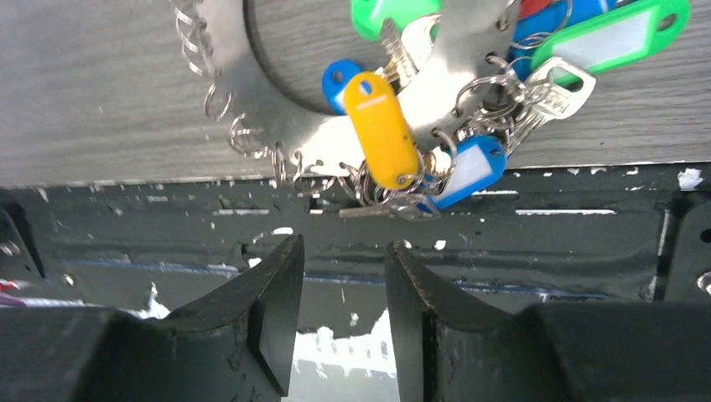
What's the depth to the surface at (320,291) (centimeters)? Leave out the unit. 21.7
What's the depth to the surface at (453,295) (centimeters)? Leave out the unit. 8.8
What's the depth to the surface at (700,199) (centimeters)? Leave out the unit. 13.7
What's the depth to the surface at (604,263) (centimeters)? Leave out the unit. 16.1
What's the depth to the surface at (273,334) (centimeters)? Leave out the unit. 9.2
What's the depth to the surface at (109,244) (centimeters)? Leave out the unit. 26.4
